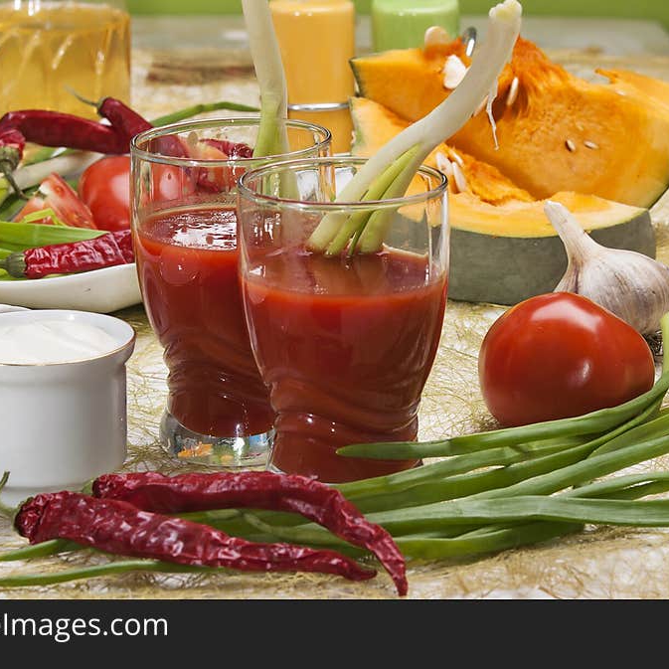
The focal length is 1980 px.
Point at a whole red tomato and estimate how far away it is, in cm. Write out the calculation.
Position in the image: (560, 360)
Edges: (478, 368), (649, 352)
Apparent span = sqrt((649 - 478)^2 + (368 - 352)^2) = 172 px
Real span: about 6.7 cm
Distance = focal length * real span / apparent span = 1980 * 6.7 / 172 = 77.1 cm
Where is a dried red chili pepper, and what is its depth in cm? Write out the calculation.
Position in the image: (167, 536)
Edges: (21, 512), (373, 575)
Apparent span = sqrt((373 - 21)^2 + (575 - 512)^2) = 358 px
Real span: about 12.2 cm
Distance = focal length * real span / apparent span = 1980 * 12.2 / 358 = 67.5 cm
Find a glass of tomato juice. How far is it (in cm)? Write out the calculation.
Position in the image: (203, 280)
Edges: (197, 122), (212, 462)
Apparent span = sqrt((212 - 197)^2 + (462 - 122)^2) = 340 px
Real span: about 13.0 cm
Distance = focal length * real span / apparent span = 1980 * 13.0 / 340 = 75.7 cm
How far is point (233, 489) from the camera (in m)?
0.686
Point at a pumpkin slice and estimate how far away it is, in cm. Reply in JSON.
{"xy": [553, 122], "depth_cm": 99.3}
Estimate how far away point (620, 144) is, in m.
0.981
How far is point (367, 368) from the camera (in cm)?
70.5
